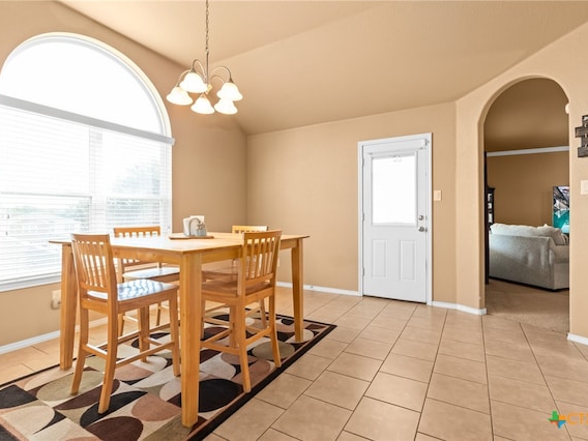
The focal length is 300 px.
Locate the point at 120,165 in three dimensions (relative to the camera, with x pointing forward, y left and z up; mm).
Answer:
(3279, 1820, 583)

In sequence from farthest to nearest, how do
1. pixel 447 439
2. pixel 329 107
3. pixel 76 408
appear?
1. pixel 329 107
2. pixel 76 408
3. pixel 447 439

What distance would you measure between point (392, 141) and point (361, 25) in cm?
149

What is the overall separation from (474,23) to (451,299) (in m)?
2.85

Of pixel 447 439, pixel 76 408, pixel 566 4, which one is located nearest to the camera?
pixel 447 439

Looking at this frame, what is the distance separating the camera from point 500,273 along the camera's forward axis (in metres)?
4.90

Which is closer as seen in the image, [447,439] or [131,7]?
[447,439]

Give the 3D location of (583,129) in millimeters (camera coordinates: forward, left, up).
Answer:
(2475, -2444, 764)

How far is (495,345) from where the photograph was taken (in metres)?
2.49

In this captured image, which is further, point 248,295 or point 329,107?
point 329,107

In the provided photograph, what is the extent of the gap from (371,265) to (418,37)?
2.65m

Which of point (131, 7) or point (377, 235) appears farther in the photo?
point (377, 235)

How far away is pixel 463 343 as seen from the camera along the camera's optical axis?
8.37 feet

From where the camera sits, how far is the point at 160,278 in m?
2.47

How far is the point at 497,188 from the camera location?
24.7 feet

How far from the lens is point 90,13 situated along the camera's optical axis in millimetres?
2846

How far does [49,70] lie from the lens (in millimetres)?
2778

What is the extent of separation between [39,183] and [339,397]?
2.91 meters

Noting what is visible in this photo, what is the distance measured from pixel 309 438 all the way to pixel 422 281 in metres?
2.76

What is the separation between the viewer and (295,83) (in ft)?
12.4

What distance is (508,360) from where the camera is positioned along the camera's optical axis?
7.27 ft

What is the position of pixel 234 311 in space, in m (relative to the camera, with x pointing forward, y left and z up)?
(2.40, 0.46, -0.71)

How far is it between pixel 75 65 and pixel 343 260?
3.67 metres
